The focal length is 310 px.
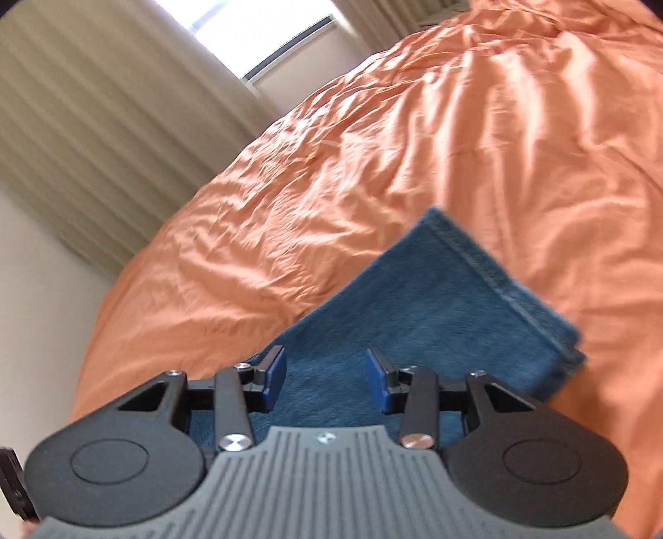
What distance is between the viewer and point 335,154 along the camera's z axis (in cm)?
49.8

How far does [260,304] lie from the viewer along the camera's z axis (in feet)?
1.209

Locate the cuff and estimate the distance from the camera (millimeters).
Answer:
(505, 285), 200 millimeters

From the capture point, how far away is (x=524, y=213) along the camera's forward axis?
0.225 metres

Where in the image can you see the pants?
(414, 311)

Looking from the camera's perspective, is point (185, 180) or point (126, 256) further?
point (126, 256)

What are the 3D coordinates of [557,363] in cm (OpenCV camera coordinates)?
(13.9, 5.1, 14.5)

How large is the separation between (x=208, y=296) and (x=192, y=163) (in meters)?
1.237

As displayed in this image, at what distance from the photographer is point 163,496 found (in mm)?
38

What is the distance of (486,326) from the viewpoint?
194 mm

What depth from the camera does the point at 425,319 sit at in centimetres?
22.9

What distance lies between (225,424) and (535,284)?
0.721ft

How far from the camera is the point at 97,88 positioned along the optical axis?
1012 mm

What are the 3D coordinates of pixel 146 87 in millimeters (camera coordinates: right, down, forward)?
(-869, -929, 1101)

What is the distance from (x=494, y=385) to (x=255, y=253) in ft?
1.363

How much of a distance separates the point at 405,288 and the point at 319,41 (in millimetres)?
1614

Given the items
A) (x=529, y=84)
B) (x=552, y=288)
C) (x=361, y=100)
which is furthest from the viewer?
(x=361, y=100)

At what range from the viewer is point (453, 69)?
421 millimetres

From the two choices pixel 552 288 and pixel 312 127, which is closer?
pixel 552 288
